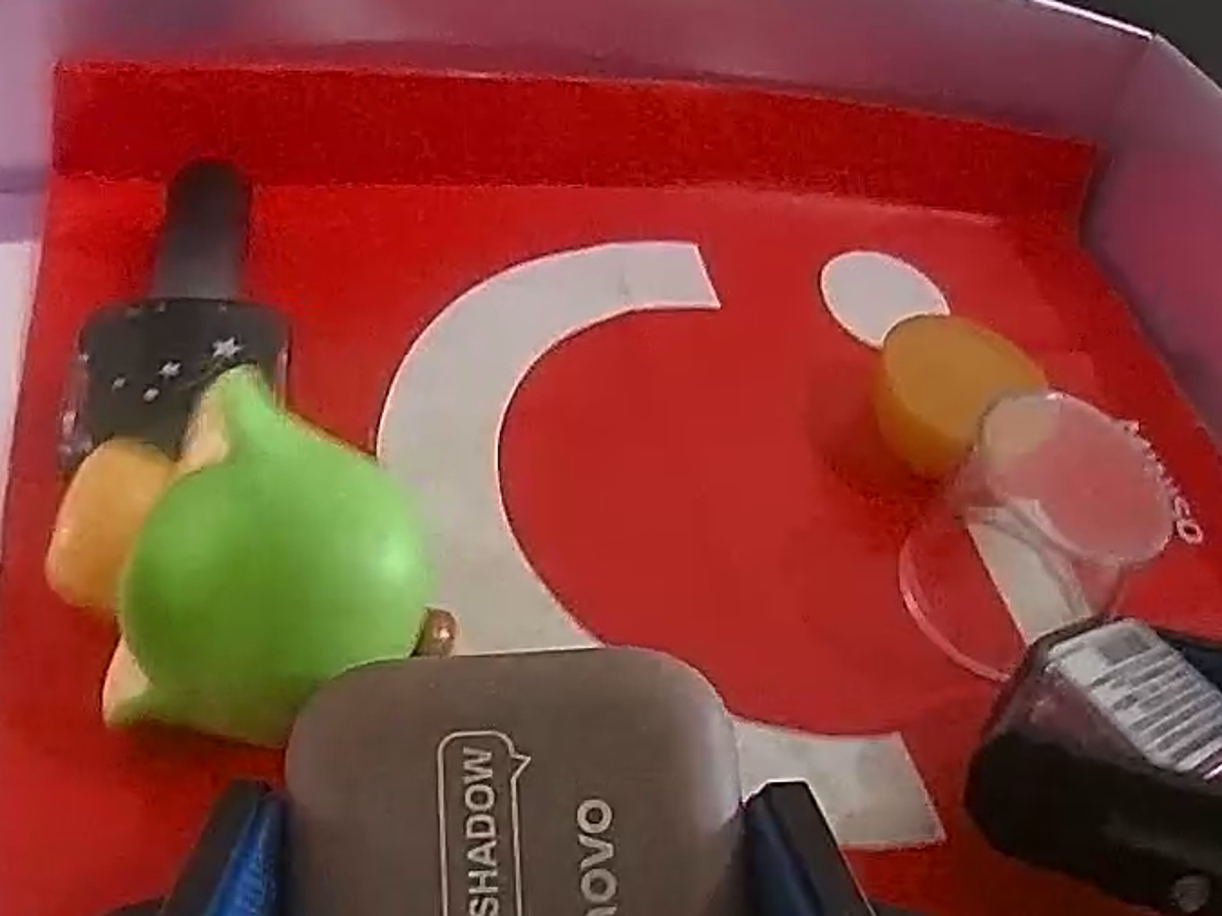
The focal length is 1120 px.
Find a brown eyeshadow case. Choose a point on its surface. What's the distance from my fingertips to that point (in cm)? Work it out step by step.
Where the fingertips would meet: pixel (508, 818), depth ≈ 13.1 cm
Brown eyeshadow case: pixel (515, 837), depth ≈ 10.9 cm
Ahead = object depth - fingertip depth = 10.9 - 13.1 = -2.2 cm
Right of the fingertips ≈ 0.1 cm
Down from the fingertips ≈ -0.4 cm
Straight-line distance = √(ahead² + right² + down²) = √((-2.2)² + 0.1² + (-0.4)²) = 2.2 cm
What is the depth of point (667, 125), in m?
0.233
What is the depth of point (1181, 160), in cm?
23.9
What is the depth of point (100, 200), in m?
0.207
